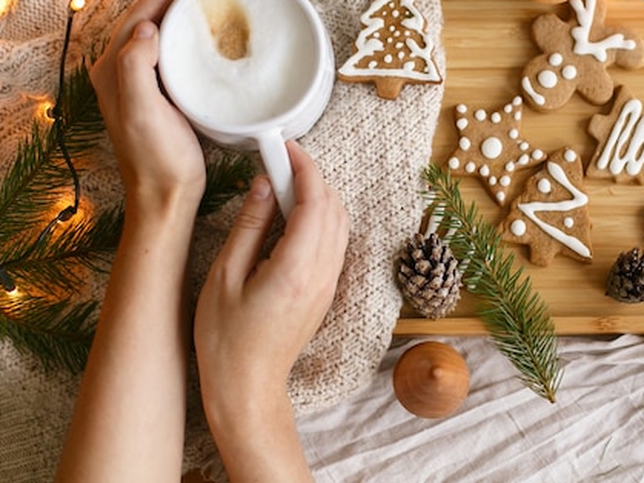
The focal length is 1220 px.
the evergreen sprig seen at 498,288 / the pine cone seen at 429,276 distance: 0.039 m
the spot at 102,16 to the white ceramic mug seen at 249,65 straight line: 0.117 m
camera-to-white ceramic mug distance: 0.619 m
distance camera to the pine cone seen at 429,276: 0.650 m
